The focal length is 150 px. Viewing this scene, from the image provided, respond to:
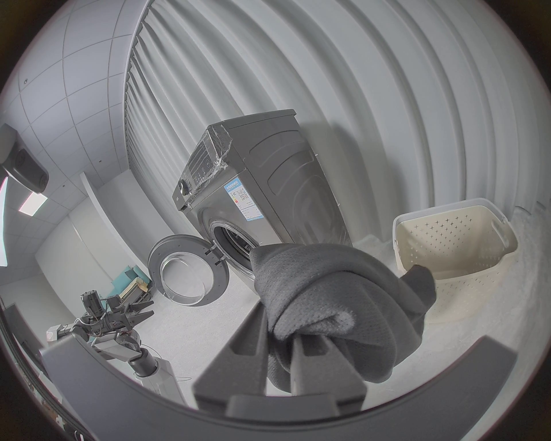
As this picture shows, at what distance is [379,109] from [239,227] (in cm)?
74.6

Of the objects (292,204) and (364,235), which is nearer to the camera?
(292,204)

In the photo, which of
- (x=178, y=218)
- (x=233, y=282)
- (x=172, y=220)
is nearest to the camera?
(x=233, y=282)

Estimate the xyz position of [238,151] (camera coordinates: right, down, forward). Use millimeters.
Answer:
(-83, -152, 305)

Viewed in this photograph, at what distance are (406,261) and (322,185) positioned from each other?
1.536 feet

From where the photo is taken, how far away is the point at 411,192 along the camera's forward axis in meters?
0.561

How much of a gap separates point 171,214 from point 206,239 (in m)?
2.610

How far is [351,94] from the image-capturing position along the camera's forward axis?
46.3 cm

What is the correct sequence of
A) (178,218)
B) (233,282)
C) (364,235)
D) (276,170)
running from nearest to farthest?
(276,170), (364,235), (233,282), (178,218)

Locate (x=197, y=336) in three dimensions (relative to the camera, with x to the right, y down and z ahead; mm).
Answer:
(-604, 885, 877)

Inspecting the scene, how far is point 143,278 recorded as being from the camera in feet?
7.547

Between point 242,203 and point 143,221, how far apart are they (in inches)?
175.23

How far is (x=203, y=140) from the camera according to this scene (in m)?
0.289

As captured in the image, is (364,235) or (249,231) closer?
(249,231)

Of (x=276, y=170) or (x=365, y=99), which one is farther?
(x=365, y=99)

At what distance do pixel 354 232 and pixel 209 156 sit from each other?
862 millimetres

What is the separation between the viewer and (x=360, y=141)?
0.537 meters

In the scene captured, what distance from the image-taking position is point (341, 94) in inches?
17.98

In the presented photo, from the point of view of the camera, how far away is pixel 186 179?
44.4 cm

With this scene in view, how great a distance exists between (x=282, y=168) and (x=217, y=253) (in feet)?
1.805

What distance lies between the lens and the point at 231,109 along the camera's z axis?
761 mm

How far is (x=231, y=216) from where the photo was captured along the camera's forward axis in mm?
432

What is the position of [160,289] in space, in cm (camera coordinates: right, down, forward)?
(-65.8, 39.3, 66.8)
